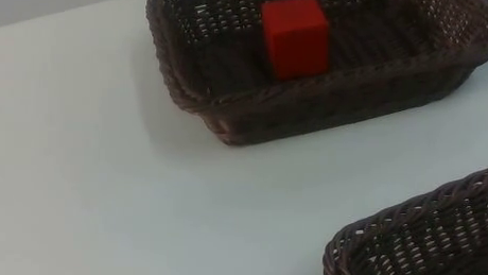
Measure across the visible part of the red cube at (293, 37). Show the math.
Real size ≈ 5.5 cm
Edges: (265, 42), (328, 32)
Size in pixels = √((328 − 265)² + (42 − 32)²) = 64 px
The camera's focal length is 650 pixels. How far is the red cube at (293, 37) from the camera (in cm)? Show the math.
Distance from the camera = focal length × real size ÷ size in pixels = 650 × 5.5 ÷ 64 = 55.9 cm
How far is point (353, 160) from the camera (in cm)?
54.8
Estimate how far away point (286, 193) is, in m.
0.528
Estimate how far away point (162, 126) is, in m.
0.588
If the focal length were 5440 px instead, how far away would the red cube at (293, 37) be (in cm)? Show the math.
Distance from the camera = focal length × real size ÷ size in pixels = 5440 × 5.5 ÷ 64 = 467.5 cm
